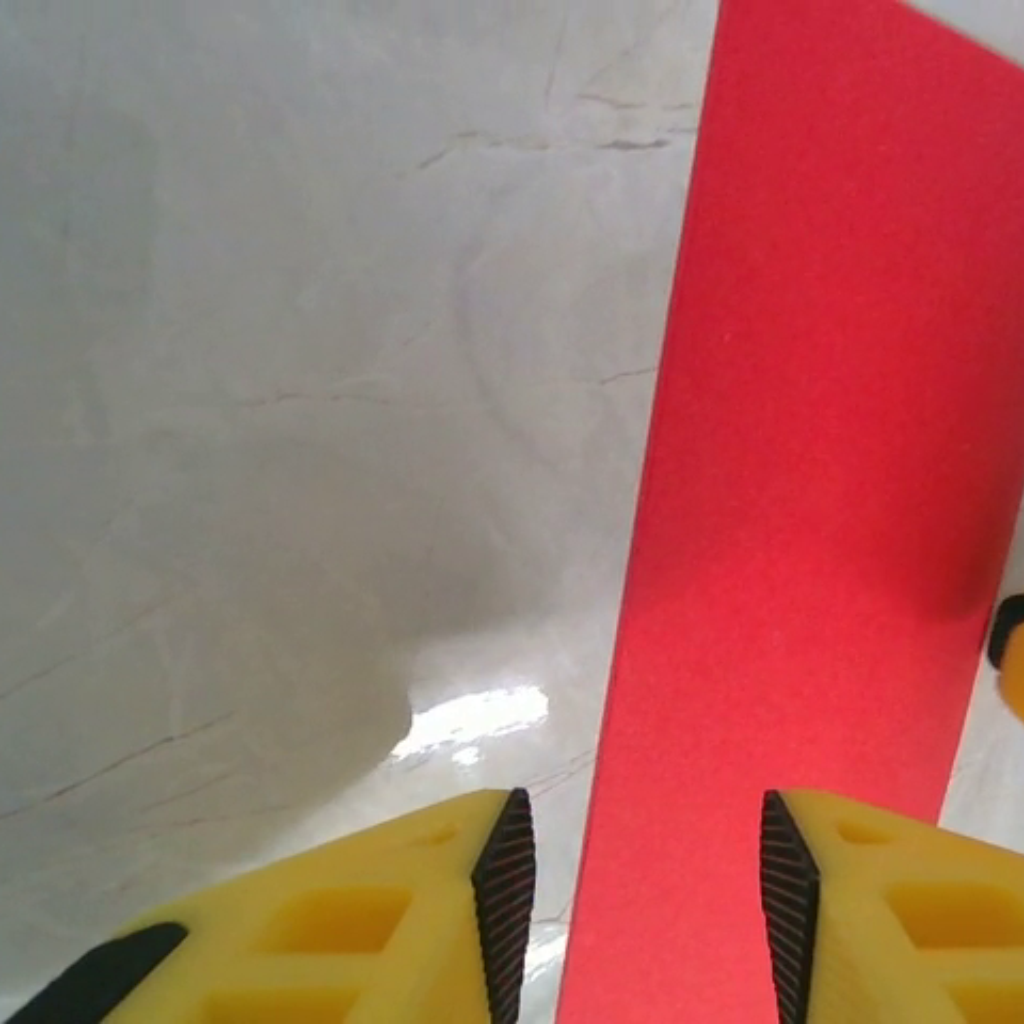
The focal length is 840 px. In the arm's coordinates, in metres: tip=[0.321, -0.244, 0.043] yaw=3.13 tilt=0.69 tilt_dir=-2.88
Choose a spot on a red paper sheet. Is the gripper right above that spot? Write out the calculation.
Red paper sheet: pixel (894, 190)
Where the gripper would land: (526, 737)
Error right in the picture ≈ 0.066 m
Error up in the picture ≈ 0.072 m
Picture right, in the arm's axes = (cos(yaw), sin(yaw)) = (cos(3.13), sin(3.13)) = (-1.000, 0.012)
Picture up, in the arm's axes = (-sin(yaw), cos(yaw)) = (-0.012, -1.000)
Move = error right × picture right + error up × picture up = 0.066 × (-1.000, 0.012) + 0.072 × (-0.012, -1.000) = (-0.067, -0.071) m
Target = tip + move = (0.321, -0.244) + (-0.067, -0.071) = (0.254, -0.315) m
Distance to move = √((-0.067)² + (-0.071)²) = 0.098 m
Lined up (within 0.02 m)? 0.098 ≥ 0.02, so no
